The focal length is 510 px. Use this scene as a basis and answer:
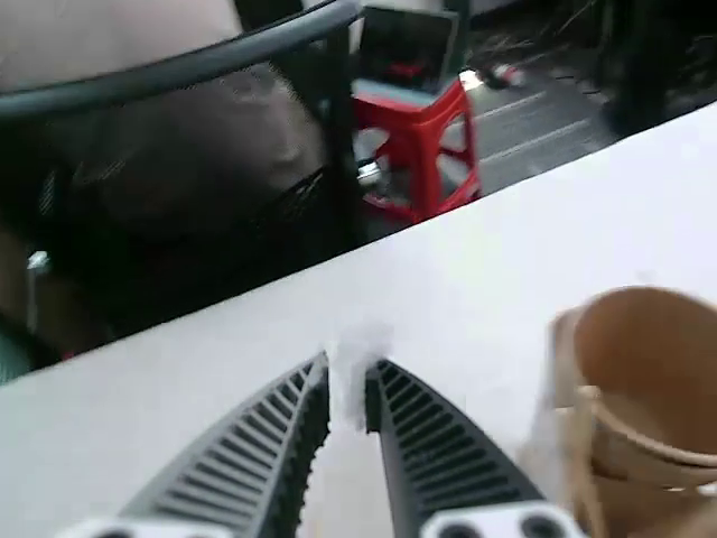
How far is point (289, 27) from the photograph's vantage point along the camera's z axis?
17.34 inches

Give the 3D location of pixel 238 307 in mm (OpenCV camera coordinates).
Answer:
(-101, 40, 460)

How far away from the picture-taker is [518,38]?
2044 mm

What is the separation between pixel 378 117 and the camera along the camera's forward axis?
1160 millimetres

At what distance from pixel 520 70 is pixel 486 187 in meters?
0.645

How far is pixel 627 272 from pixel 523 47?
1819mm

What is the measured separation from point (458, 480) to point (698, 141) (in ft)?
2.008

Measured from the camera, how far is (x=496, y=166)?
1.631 metres

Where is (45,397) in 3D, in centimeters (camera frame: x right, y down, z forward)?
(-25.2, 11.0, 42.2)

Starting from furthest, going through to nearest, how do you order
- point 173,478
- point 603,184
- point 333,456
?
1. point 603,184
2. point 333,456
3. point 173,478

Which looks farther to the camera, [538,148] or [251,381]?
[538,148]

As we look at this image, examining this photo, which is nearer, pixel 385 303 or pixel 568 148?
pixel 385 303

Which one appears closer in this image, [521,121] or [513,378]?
[513,378]

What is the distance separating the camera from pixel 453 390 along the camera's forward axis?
406mm

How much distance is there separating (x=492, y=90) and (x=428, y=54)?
0.845 m

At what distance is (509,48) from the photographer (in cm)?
201.0

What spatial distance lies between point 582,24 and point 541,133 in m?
0.590

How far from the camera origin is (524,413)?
394mm

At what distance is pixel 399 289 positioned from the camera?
1.518 ft

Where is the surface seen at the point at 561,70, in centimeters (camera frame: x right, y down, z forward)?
(79.4, -72.5, 190.7)

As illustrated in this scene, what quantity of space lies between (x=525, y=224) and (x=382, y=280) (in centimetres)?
15.5

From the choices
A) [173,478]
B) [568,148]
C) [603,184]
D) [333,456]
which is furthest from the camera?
[568,148]

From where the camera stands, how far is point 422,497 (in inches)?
3.34
